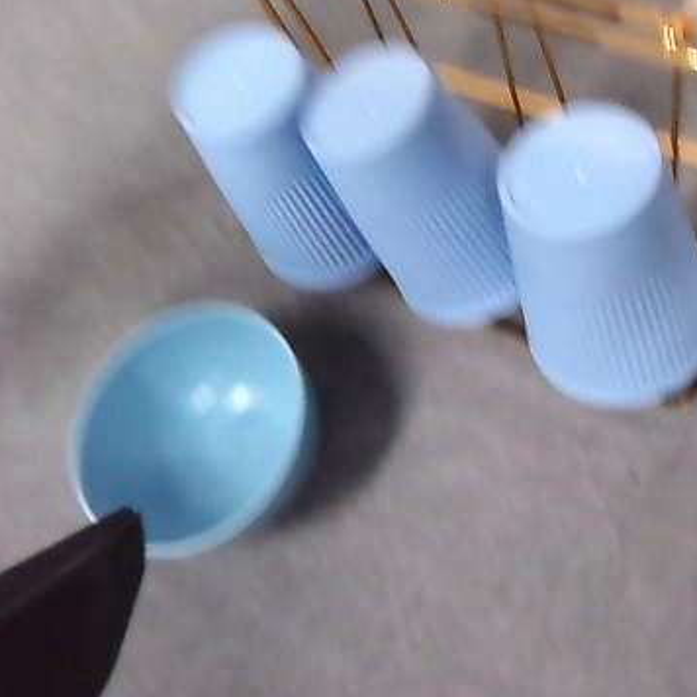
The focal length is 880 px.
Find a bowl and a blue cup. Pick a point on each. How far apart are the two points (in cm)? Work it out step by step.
Bowl: pixel (192, 431), depth ≈ 45.9 cm
Blue cup: pixel (619, 296), depth ≈ 30.8 cm
Difference across the image ≈ 20.7 cm
Depth difference = 45.9 − 30.8 = 15.1 cm
Distance = √(difference across the image² + depth difference²) = √(20.7² + 15.1²) = 25.6 cm
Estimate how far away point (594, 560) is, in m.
0.385
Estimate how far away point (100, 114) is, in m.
0.594
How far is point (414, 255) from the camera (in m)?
0.367
